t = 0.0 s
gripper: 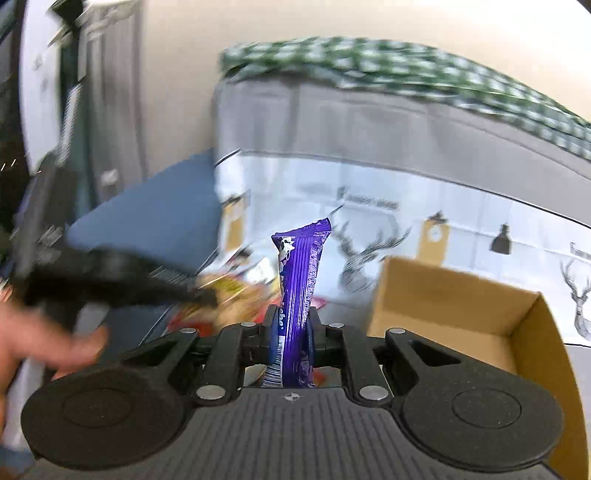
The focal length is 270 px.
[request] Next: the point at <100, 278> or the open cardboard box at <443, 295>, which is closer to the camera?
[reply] The point at <100, 278>
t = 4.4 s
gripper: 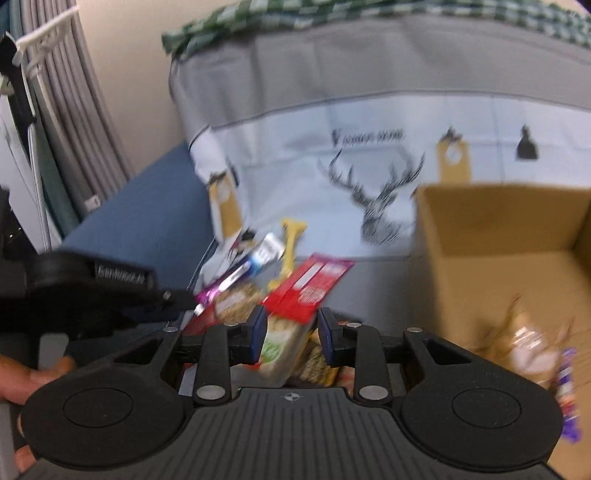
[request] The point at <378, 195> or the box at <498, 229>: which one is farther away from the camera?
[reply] The point at <378, 195>
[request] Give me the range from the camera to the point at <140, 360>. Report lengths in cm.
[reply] 7.2 centimeters
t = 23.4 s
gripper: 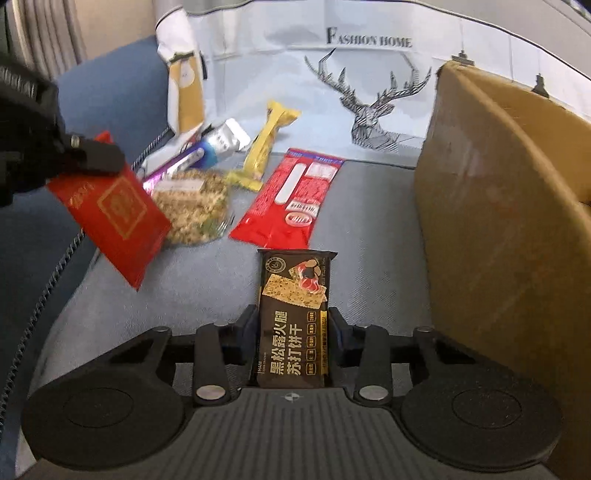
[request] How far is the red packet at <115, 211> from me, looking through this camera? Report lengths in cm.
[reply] 12.5 centimeters
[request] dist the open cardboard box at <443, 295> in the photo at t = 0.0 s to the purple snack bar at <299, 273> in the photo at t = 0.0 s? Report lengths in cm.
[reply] 32.4 centimeters
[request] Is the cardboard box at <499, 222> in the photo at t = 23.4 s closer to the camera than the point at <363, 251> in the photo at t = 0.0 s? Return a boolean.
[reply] True
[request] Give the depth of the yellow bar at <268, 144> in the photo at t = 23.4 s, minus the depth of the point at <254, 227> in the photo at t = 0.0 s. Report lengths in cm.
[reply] -33.3 centimeters
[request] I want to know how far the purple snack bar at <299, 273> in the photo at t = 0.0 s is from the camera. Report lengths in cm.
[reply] 12.7 centimeters
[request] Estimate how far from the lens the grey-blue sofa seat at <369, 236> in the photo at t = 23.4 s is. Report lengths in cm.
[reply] 21.4 centimeters
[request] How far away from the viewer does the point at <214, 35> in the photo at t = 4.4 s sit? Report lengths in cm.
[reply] 38.4 centimeters
